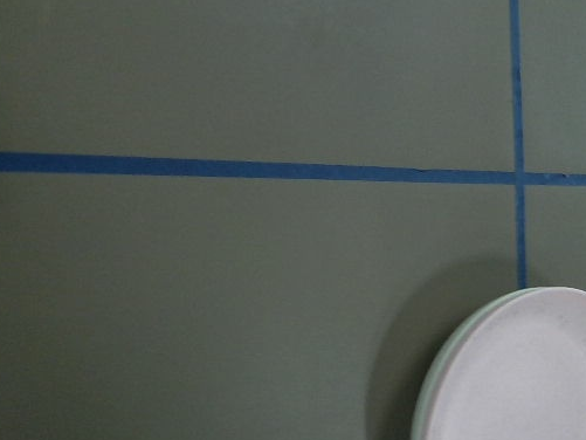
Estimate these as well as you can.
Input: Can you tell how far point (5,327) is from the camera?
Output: About 28.6cm from the camera.
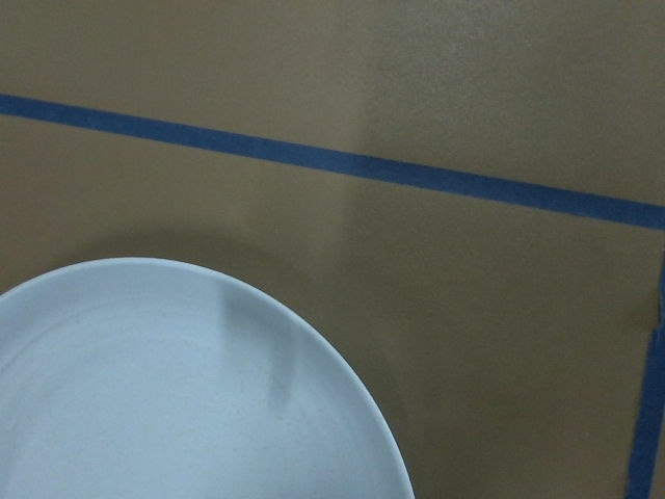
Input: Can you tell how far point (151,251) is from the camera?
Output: About 22.6cm from the camera.
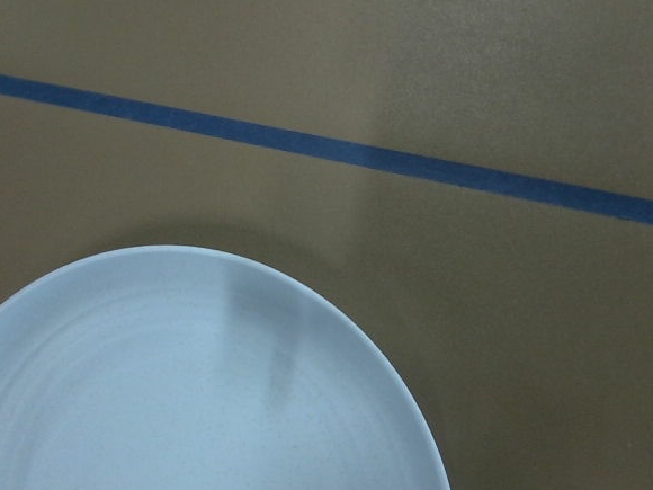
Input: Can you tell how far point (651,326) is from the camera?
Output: About 21.0cm from the camera.
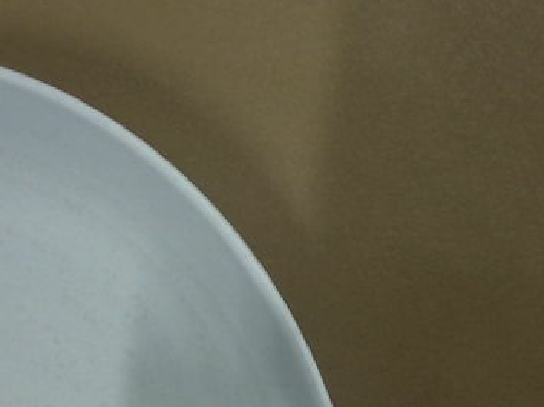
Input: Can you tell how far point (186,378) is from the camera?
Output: About 16.6cm from the camera.
